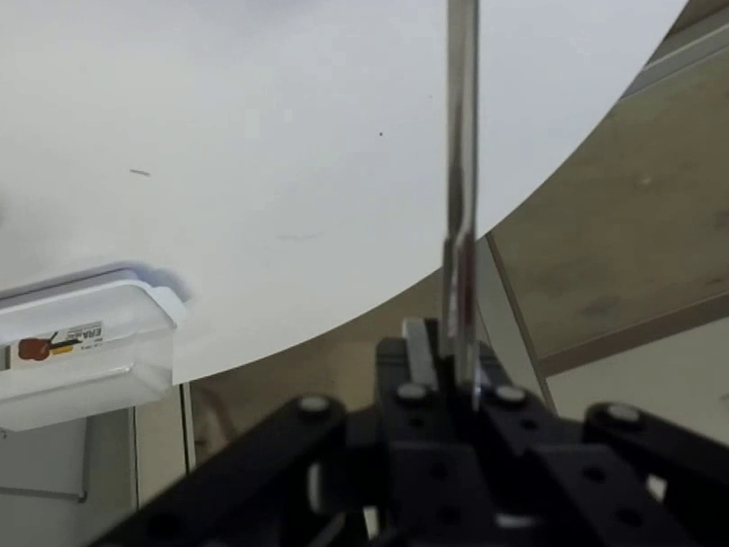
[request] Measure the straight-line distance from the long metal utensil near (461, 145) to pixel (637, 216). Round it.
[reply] Estimated: 78 in.
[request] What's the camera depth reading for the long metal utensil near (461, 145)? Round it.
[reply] 6 in.
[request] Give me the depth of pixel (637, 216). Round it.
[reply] Approximately 78 in.
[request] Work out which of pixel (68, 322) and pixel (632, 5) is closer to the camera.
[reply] Pixel (632, 5) is nearer the lens.
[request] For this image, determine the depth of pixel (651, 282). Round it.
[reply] Depth: 94 in.
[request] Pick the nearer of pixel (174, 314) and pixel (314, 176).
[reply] It looks like pixel (314, 176) is nearer.
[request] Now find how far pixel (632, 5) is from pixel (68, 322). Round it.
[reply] Looks like 15 in.
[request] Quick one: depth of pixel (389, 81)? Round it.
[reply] It's 14 in away.
